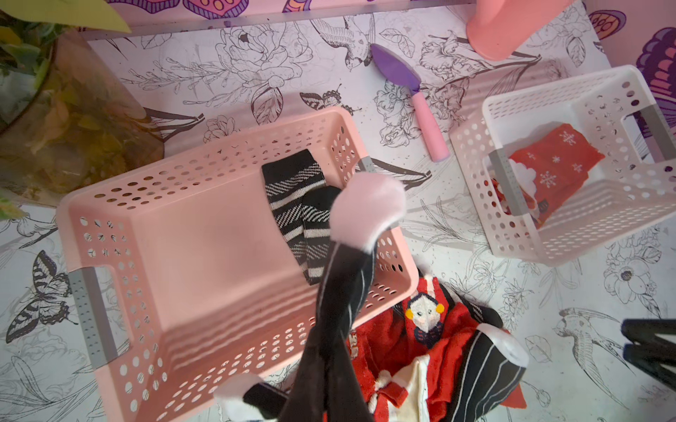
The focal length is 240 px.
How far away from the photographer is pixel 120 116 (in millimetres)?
239

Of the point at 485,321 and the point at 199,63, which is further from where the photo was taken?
the point at 199,63

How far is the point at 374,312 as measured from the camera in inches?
9.28

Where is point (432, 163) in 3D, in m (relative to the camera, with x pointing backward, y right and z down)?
(-0.371, 0.167, -0.064)

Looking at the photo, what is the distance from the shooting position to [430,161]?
0.371 metres

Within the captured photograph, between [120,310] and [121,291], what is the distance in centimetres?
1.8

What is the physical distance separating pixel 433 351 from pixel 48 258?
44.7cm

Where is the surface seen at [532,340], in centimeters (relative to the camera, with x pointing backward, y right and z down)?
(-34.7, 30.2, 18.4)

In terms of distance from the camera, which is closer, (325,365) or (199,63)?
(325,365)

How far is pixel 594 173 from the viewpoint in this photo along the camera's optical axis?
0.414m

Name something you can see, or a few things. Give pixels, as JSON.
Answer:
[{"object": "pinstriped sock", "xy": [340, 293]}]

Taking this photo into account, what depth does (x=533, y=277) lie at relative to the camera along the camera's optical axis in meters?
0.364

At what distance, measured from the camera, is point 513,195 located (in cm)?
28.5

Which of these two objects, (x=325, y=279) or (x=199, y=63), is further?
(x=199, y=63)

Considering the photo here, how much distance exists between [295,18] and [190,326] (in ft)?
1.462

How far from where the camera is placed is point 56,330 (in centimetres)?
26.1

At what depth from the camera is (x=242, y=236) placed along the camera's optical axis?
0.999 feet

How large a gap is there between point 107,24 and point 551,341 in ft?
1.887
